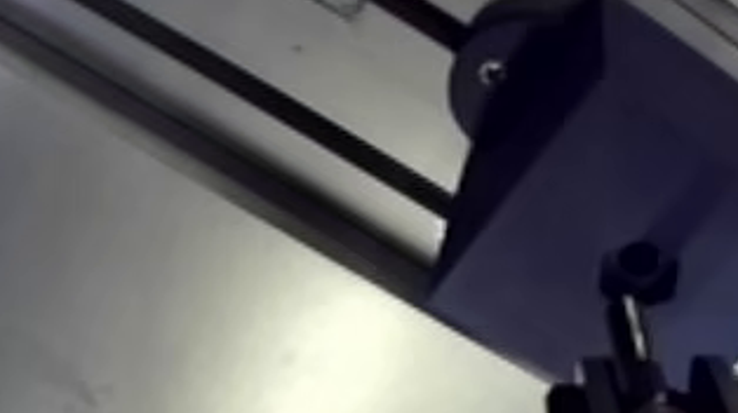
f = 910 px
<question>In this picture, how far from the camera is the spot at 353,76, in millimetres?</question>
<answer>271</answer>
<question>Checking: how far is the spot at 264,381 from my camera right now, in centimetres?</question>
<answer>32.5</answer>
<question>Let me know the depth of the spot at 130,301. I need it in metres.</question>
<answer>0.320</answer>
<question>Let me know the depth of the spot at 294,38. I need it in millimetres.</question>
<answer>269</answer>
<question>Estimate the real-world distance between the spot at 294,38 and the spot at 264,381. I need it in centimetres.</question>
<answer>12.8</answer>
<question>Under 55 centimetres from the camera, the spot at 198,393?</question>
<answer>Yes.</answer>
